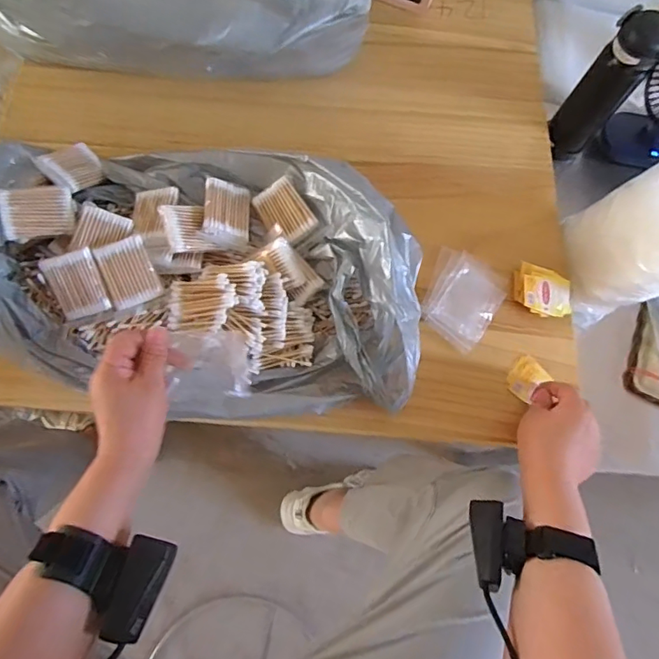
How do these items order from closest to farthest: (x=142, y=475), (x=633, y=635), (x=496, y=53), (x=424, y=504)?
(x=142, y=475) < (x=424, y=504) < (x=496, y=53) < (x=633, y=635)

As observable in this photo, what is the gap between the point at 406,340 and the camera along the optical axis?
0.527 m

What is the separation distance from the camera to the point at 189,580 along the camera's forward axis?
935 millimetres

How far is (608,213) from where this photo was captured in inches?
23.46

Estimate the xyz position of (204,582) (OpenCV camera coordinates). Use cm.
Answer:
(-23.4, 46.6, 94.2)

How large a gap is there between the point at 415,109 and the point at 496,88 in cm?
13.7

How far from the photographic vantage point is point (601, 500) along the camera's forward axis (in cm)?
112.3

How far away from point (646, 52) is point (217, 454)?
0.919 meters

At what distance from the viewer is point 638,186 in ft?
1.822

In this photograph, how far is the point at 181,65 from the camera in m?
0.616

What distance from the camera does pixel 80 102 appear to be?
714 mm

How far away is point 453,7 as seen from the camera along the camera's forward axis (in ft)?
2.595

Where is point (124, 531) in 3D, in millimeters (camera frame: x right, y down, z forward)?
(-166, 162, 404)

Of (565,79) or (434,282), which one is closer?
(434,282)

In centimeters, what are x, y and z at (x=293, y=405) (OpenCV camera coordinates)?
(-4.1, 8.2, 55.3)

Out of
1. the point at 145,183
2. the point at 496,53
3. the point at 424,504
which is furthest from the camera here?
the point at 496,53

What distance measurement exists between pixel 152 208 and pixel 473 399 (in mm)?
439

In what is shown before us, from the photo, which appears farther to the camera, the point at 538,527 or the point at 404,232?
the point at 404,232

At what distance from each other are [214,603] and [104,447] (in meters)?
0.673

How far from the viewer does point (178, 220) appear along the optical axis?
0.545m

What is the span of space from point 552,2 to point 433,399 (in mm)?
736

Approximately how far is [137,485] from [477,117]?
2.222 ft
